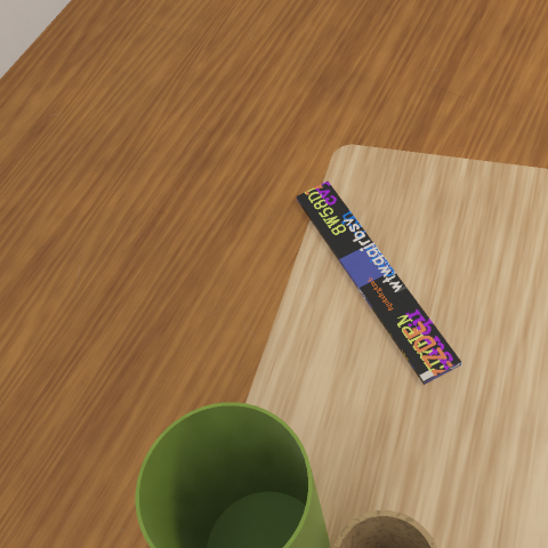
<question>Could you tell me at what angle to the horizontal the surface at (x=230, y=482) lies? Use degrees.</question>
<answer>89 degrees</answer>
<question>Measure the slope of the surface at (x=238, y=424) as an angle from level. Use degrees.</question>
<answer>89 degrees</answer>
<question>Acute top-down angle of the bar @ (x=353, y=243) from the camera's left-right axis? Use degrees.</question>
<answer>64 degrees</answer>
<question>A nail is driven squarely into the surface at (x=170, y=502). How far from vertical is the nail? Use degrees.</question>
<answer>89 degrees</answer>
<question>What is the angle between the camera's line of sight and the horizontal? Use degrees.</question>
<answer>56 degrees</answer>
